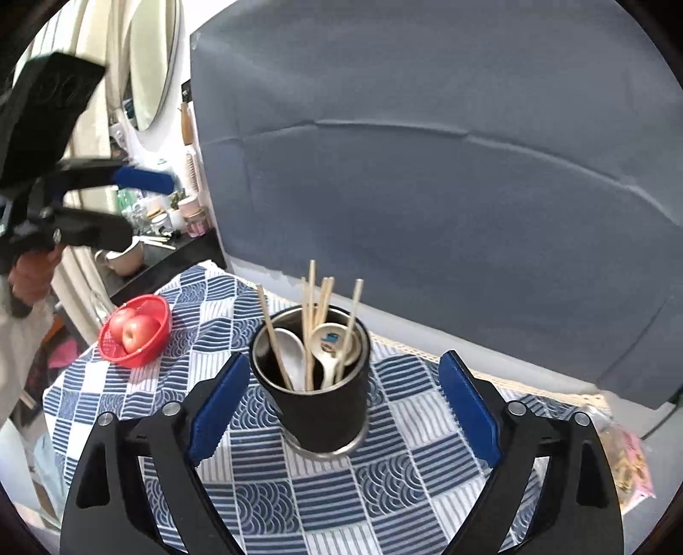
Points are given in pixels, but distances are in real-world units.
[INFO] direct distance the spot at pixel (130,267)–the spot at pixel (397,466): 672 mm
[INFO] sensor-to-spot at pixel (234,307) distance: 483 mm
[INFO] camera depth of the spot at pixel (394,393): 340 mm
